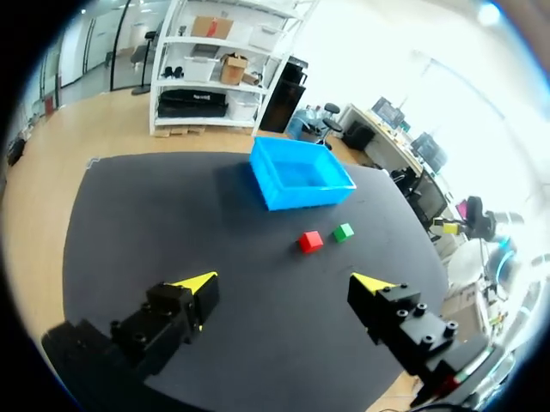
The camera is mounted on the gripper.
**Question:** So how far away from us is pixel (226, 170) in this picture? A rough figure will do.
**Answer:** 15 inches

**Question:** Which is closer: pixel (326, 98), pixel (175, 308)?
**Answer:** Pixel (175, 308)

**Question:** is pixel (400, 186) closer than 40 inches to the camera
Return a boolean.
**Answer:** False

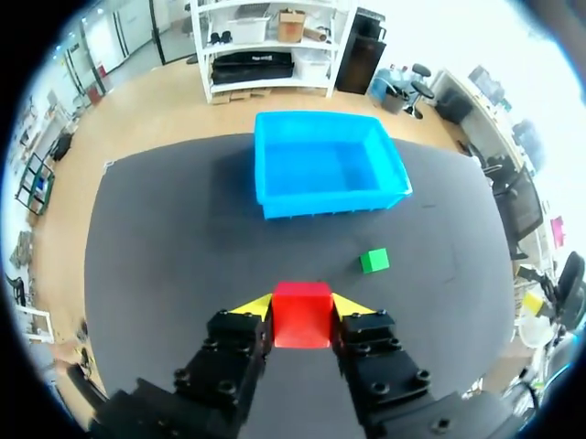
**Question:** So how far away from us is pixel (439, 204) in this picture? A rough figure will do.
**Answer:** 14 inches

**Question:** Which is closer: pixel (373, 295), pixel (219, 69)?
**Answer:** Pixel (373, 295)

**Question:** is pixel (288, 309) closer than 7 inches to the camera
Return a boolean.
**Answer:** True

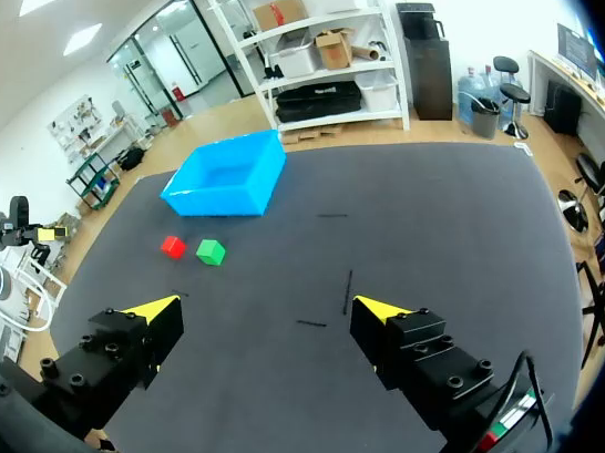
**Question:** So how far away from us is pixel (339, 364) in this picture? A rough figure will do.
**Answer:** 9 inches

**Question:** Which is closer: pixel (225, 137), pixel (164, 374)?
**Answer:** Pixel (164, 374)

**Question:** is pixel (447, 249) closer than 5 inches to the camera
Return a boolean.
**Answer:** False

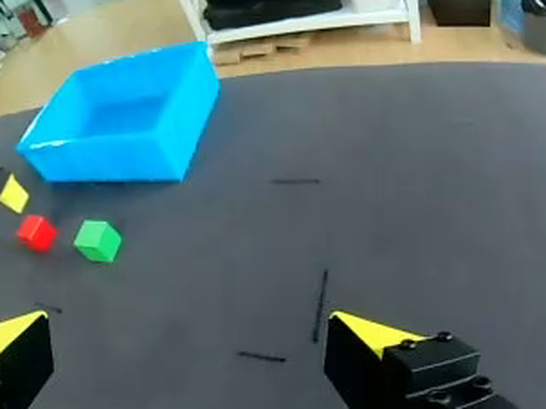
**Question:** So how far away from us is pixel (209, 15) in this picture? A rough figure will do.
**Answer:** 70 inches

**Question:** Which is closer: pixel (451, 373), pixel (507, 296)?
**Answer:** Pixel (451, 373)

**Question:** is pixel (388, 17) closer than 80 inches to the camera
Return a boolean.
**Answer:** True

